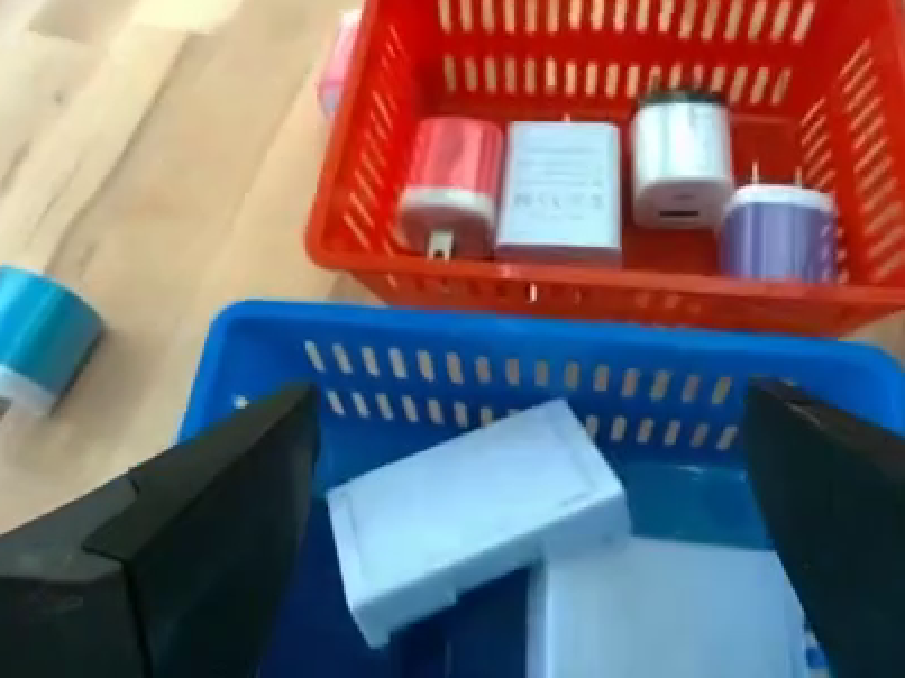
Q1. Where does the small white rectangular block located at [501, 499] sit laterally compared with the fingertips in cm? Just the number. Use signs: + is left.
A1. +0.3

Q2. Could you work out how far sideways the hand needs to shift to line up with the blue basket located at [423, 373] in cm? Just the number. Count left as positive.
A2. +2.1

Q3. What's the approach distance from the fingertips to the blue basket located at [423, 373] in cm? Just the number.
A3. 6.4

Q4. What is the depth gap between the gripper fingertips and the small white rectangular block located at [501, 499], along the approach direction only in cm? Just the number.
A4. 3.4

